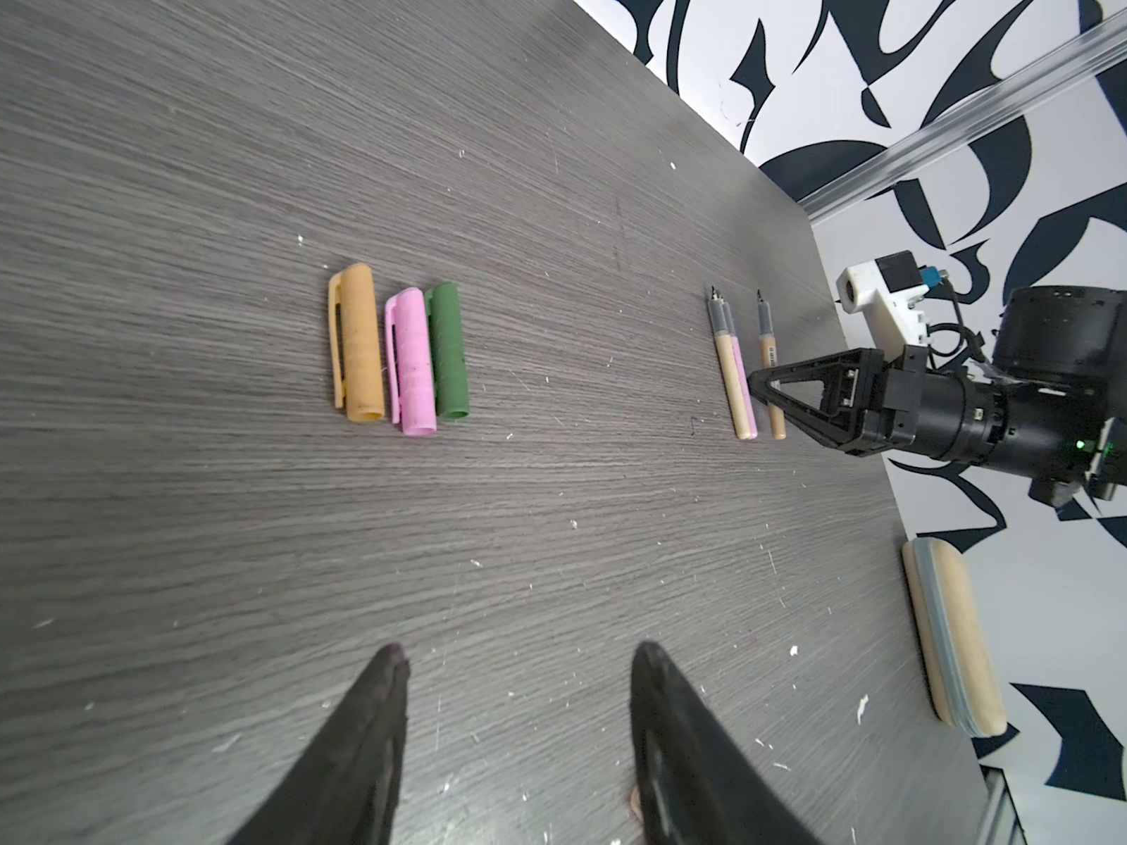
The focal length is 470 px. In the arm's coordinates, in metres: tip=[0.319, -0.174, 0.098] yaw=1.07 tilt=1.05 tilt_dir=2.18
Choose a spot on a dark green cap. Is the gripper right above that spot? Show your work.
Dark green cap: at (439, 301)
Going straight down, the gripper lands at: (347, 659)
Gap right in the image ≈ 0.016 m
Gap up in the image ≈ 0.133 m
Image right, in the arm's axes = (cos(yaw), sin(yaw)) = (cos(1.07), sin(1.07)) = (0.480, 0.877)
Image up, in the arm's axes = (-sin(yaw), cos(yaw)) = (-0.877, 0.480)
Move = gap right · image right + gap up · image up = 0.016 · (0.480, 0.877) + 0.133 · (-0.877, 0.480) = (-0.109, 0.078) m
Goal = tip + move = (0.319, -0.174) + (-0.109, 0.078) = (0.210, -0.096) m
Length of the move = √((-0.109)² + 0.078²) = 0.134 m
Lined up (within 0.02 m)? 0.134 ≥ 0.02, so no
